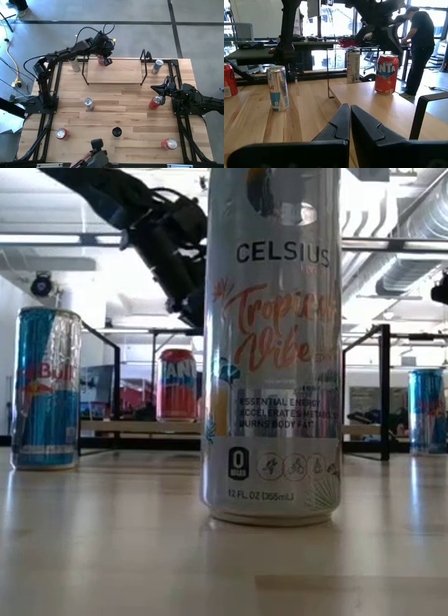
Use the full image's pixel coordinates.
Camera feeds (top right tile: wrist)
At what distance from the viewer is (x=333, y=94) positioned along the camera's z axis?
0.51 meters

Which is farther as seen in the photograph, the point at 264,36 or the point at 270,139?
the point at 264,36

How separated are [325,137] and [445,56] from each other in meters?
4.70

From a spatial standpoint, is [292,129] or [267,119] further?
[267,119]

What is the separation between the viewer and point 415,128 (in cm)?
16.3

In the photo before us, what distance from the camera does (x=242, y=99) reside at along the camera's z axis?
556 millimetres

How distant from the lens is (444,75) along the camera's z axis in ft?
12.56

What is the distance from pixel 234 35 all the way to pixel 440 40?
5.41 m

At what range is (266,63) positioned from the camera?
3.444 ft

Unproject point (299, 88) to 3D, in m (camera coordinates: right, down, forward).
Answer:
(-0.155, 0.021, 0.657)

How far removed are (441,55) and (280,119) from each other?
17.934ft

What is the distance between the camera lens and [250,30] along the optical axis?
86.77 inches

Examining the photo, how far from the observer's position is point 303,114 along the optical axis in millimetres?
459

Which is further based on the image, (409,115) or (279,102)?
(279,102)

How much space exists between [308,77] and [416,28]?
2029 millimetres

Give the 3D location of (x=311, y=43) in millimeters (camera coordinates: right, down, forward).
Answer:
(-181, -296, 1136)

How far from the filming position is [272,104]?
18.45 inches
